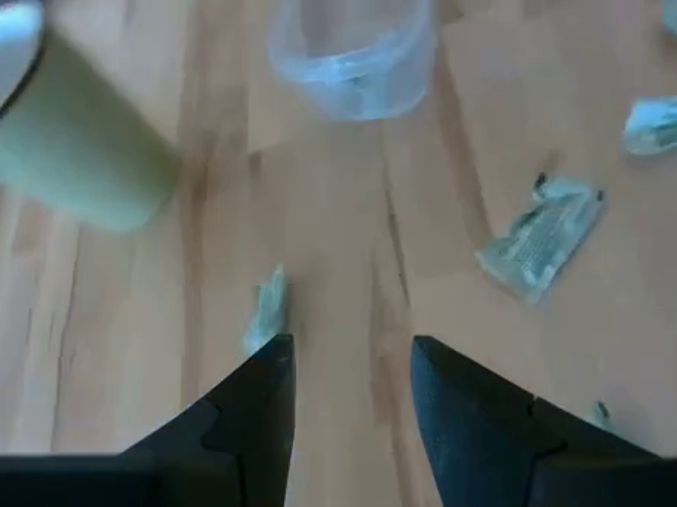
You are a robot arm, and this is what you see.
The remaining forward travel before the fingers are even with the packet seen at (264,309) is 0.134 metres.
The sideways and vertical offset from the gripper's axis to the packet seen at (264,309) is 0.035 metres to the left and 0.049 metres down.
